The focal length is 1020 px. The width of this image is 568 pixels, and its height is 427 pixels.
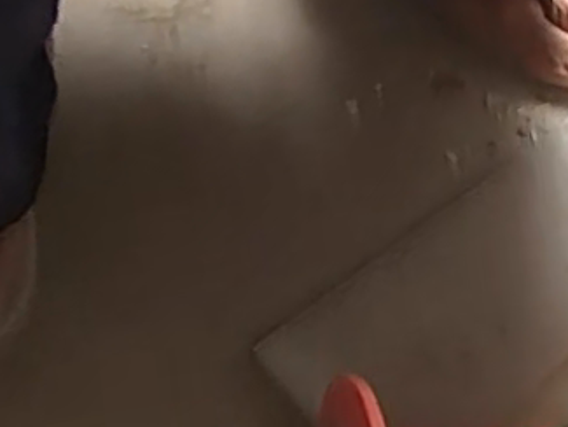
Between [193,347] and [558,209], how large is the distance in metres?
0.201

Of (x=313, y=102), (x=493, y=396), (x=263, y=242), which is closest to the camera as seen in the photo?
(x=493, y=396)

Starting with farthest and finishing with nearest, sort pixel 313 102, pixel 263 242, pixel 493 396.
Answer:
pixel 313 102
pixel 263 242
pixel 493 396

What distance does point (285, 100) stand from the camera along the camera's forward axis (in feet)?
1.856

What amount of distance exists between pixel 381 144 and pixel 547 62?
0.108m

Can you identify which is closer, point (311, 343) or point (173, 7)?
point (311, 343)

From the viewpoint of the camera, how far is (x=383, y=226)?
517 millimetres

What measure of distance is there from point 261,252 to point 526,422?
0.489 feet

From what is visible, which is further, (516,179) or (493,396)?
(516,179)

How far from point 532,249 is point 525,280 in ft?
0.063

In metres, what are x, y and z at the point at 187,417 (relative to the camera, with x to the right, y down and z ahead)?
(-0.042, 0.089, 0.449)

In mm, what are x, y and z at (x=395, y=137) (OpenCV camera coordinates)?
(61, -41, 555)

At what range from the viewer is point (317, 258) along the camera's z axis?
1.637 ft

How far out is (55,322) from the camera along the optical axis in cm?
47.1

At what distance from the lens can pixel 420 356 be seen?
18.36 inches

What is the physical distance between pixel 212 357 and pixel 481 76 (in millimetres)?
229

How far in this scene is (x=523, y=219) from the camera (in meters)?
0.520

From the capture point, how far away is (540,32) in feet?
1.867

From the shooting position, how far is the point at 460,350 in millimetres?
471

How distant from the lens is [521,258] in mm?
506

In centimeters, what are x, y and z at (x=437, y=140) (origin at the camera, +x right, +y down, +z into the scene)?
(8.3, -3.9, 55.1)

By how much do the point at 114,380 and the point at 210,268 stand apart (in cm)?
7.3
